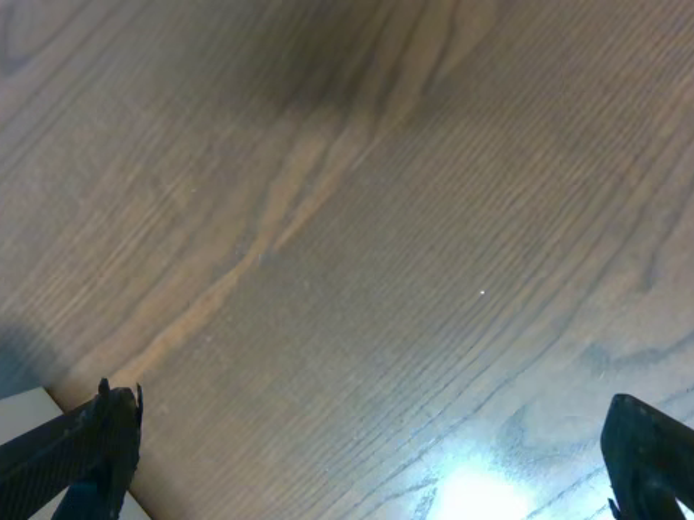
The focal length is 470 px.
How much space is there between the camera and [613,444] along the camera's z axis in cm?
8.9

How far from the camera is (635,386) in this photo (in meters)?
0.269

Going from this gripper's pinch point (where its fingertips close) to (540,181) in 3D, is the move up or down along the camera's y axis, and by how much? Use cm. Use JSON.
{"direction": "up", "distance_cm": 8.3}

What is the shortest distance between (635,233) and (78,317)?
1.258 ft

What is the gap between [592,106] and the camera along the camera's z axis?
0.899 ft

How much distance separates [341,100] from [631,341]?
0.234 meters

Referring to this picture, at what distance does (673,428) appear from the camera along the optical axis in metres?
0.074

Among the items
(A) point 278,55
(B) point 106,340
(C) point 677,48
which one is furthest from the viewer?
(B) point 106,340

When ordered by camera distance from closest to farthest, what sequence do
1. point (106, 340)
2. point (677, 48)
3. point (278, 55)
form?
point (677, 48) → point (278, 55) → point (106, 340)

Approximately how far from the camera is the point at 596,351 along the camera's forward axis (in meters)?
0.274

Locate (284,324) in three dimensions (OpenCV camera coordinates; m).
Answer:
(-0.042, 0.043, 0.319)

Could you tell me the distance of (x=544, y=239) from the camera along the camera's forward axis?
0.920 ft

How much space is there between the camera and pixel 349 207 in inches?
12.12

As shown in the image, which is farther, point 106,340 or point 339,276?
point 106,340

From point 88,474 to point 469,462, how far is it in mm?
257

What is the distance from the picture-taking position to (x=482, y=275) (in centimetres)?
28.9

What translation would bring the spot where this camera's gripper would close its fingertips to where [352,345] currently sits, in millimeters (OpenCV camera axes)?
(-1, 22, 213)

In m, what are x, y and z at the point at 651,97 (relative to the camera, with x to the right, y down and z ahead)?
(0.180, -0.096, 0.266)

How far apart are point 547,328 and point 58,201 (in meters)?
0.357

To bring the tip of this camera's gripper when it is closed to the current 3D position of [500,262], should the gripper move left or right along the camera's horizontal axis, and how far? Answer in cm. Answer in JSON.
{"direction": "right", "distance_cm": 9.1}

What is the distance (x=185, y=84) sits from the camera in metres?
0.334

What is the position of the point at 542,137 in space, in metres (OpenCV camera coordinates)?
(0.120, -0.075, 0.280)

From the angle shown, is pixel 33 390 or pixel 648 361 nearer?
pixel 648 361

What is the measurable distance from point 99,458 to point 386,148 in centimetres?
25.3

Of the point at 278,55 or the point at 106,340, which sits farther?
the point at 106,340

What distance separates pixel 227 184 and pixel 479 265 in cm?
17.8

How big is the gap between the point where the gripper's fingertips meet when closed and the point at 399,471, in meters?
0.232
